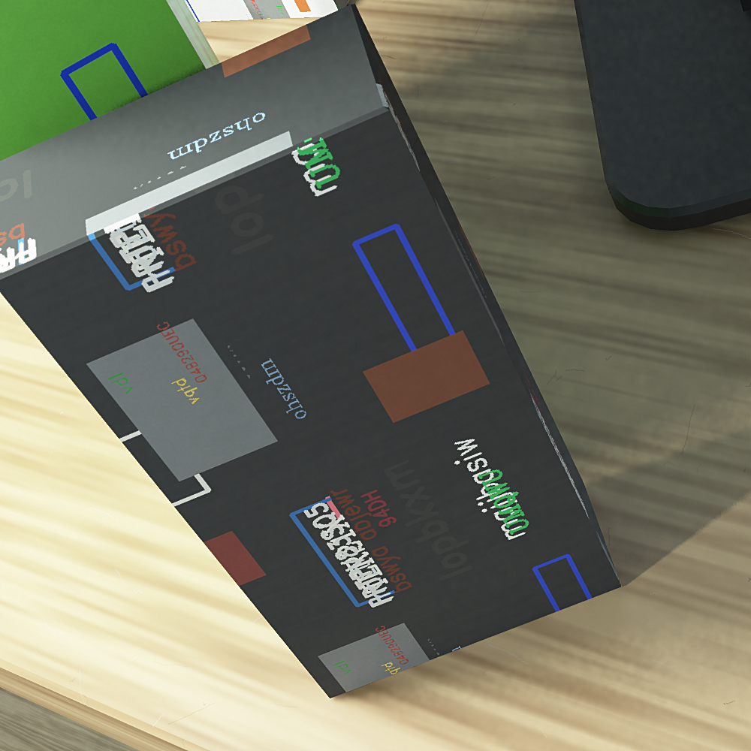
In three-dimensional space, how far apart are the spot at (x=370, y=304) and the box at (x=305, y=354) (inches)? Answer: 0.7 inches.
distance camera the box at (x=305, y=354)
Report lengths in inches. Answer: 13.8 inches.
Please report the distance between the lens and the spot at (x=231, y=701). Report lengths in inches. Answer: 18.0 inches.
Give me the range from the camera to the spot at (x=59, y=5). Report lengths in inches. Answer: 13.3 inches.
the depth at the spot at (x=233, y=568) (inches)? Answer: 15.7 inches.
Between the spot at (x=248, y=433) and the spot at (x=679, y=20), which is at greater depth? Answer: The spot at (x=679, y=20).
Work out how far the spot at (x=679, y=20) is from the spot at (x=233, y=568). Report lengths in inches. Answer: 10.4 inches.
